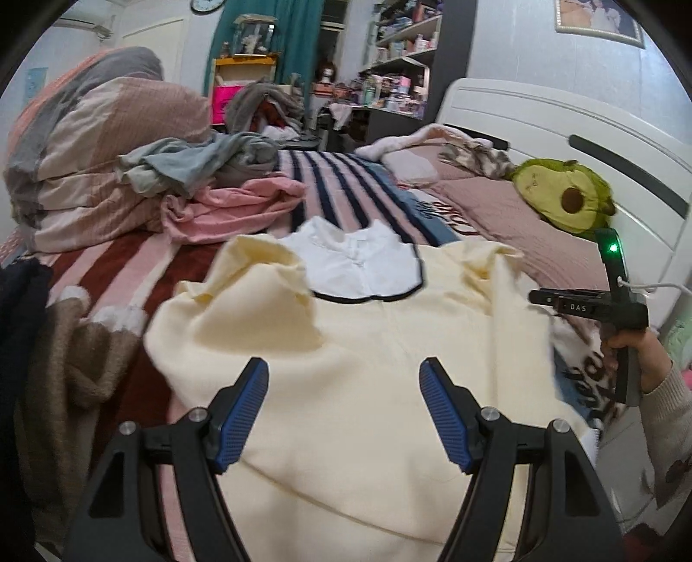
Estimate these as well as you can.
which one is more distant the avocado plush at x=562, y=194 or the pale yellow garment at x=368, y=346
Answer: avocado plush
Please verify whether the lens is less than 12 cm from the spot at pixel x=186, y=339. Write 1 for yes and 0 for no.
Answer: 0
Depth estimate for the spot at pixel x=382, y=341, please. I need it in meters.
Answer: 0.261
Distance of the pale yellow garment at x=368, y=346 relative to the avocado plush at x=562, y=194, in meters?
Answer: 0.763
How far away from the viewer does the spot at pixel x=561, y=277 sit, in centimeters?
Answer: 37.9
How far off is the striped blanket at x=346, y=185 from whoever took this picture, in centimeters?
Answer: 74.7
